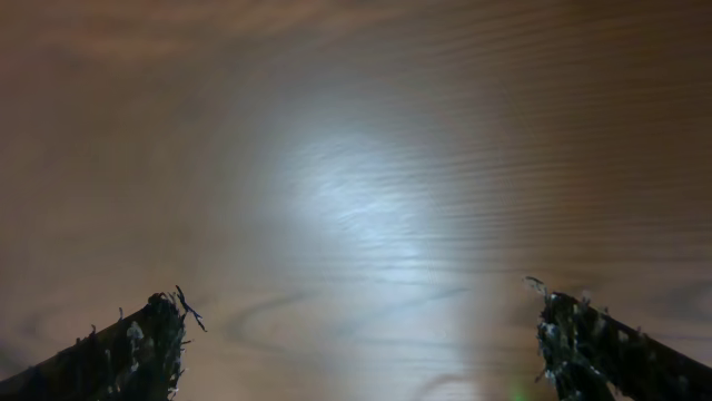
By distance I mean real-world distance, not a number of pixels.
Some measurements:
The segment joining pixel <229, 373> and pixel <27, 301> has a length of 7.5 inches.
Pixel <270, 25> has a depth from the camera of 7.3 inches.
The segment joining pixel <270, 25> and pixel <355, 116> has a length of 2.5 inches.
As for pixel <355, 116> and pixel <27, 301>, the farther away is pixel <27, 301>.
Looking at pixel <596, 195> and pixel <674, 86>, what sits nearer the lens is pixel <674, 86>.
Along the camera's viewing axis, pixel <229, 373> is 13.4 inches out.
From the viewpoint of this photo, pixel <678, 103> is 7.2 inches away.
